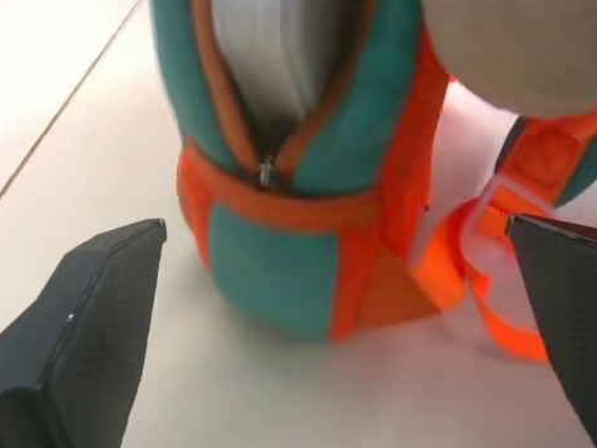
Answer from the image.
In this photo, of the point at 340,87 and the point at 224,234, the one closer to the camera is the point at 340,87.
